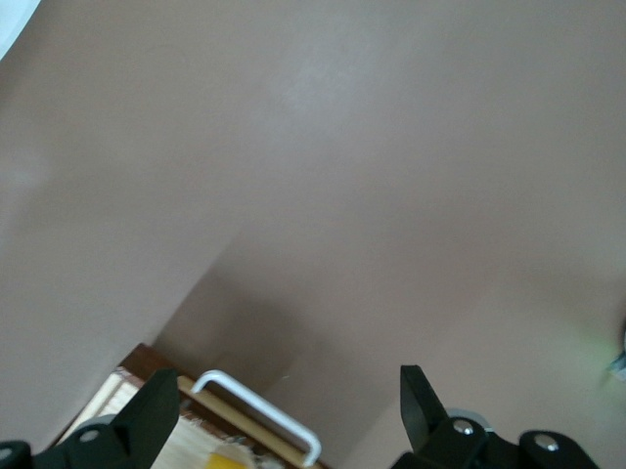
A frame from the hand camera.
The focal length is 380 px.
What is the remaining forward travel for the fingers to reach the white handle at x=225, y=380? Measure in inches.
10.1 in.
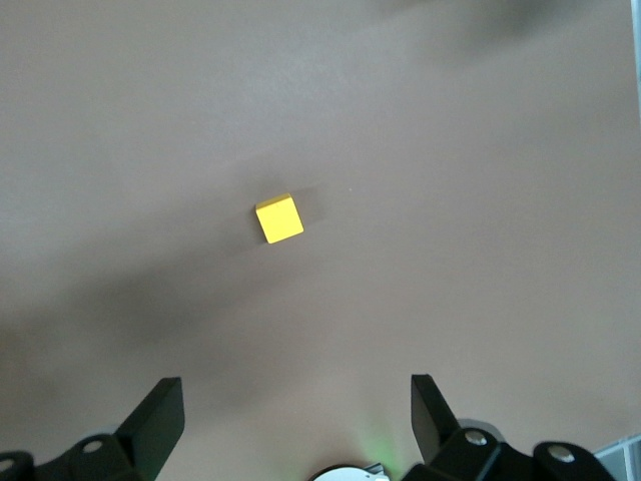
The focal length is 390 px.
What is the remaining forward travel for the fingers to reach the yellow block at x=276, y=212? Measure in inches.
14.0 in.
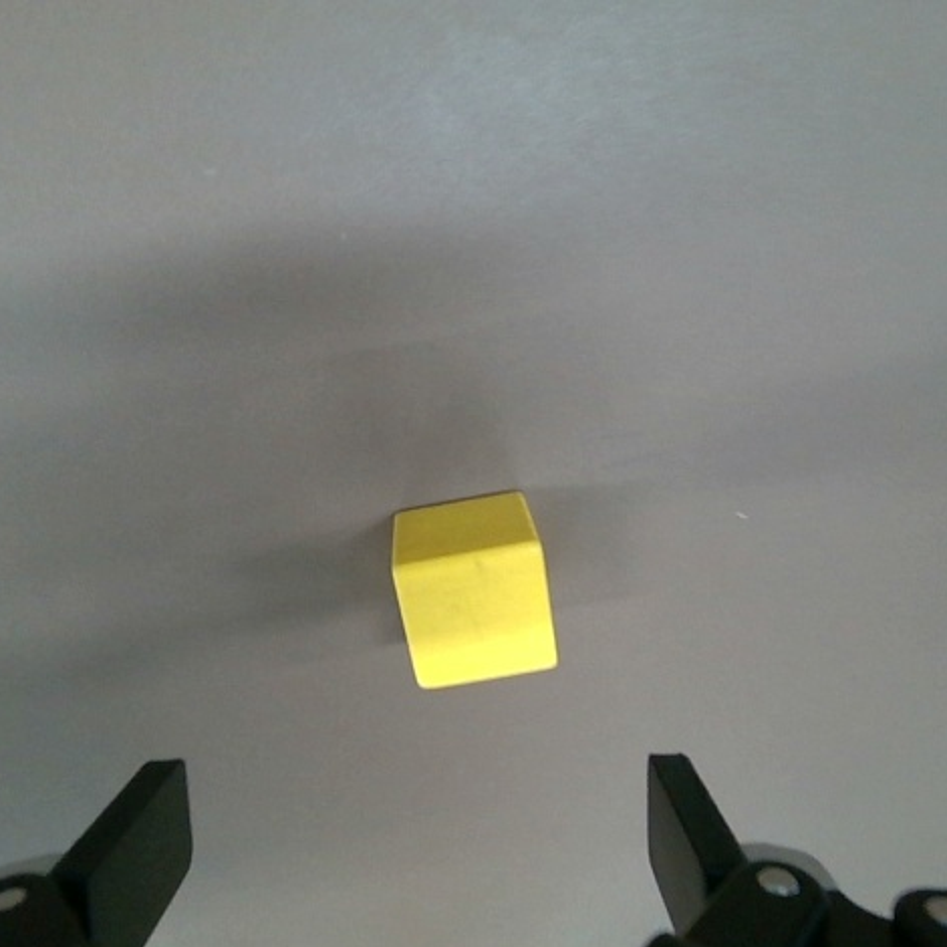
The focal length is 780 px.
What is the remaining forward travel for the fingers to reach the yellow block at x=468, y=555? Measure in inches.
3.8 in.
